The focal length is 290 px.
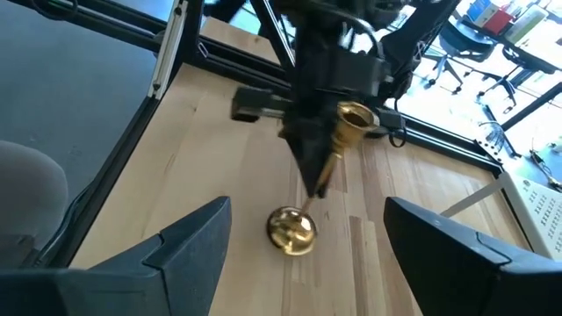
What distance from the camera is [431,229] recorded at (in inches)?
3.07

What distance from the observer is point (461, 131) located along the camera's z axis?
719mm

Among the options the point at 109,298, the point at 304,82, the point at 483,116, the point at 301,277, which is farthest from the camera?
the point at 483,116

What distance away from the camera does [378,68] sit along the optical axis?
0.25 metres

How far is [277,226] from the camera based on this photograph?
0.37m

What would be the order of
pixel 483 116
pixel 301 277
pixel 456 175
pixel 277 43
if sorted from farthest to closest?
pixel 483 116 → pixel 456 175 → pixel 277 43 → pixel 301 277

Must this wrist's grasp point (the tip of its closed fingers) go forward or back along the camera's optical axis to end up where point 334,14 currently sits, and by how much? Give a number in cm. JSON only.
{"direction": "forward", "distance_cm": 15.1}

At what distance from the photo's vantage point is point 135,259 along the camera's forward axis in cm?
6.0

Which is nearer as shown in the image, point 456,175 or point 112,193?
point 112,193

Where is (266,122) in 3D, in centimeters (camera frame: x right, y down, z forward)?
(-3.6, -6.4, 49.6)

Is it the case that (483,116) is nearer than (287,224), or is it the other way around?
(287,224)

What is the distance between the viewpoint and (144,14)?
518mm

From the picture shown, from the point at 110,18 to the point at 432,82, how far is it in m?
3.30

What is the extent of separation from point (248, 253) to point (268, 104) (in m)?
0.18

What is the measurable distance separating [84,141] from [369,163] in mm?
455

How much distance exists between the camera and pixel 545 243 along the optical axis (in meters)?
0.31

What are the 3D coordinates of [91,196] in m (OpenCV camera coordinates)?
(-0.221, 0.041, 0.319)

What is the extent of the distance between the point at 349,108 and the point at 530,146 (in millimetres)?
3725

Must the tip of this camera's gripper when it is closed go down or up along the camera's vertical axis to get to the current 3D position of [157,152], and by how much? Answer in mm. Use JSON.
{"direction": "up", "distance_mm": 28}

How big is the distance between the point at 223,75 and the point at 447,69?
3.47 m

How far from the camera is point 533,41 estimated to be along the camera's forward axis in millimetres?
2116

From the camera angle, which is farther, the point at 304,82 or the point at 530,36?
the point at 530,36

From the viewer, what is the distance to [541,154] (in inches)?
115.90

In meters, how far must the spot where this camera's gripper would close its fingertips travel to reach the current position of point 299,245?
0.27

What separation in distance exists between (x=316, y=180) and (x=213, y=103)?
0.27 meters

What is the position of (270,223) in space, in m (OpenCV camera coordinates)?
(-0.023, 0.084, 0.376)

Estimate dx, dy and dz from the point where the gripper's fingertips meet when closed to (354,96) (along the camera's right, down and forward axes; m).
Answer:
(0.050, -0.076, 0.149)
